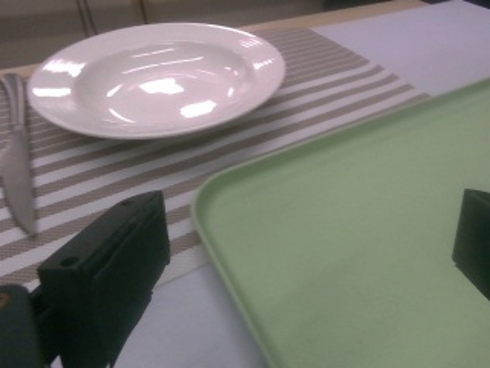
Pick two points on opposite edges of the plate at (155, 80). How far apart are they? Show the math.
True span ≈ 20.5 cm
Opposite edges: (27, 91), (284, 70)
Apparent span = √((284 - 27)² + (91 - 70)²) = 258 px
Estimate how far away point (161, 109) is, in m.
0.294
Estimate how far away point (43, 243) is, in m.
0.195
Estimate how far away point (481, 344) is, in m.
0.162
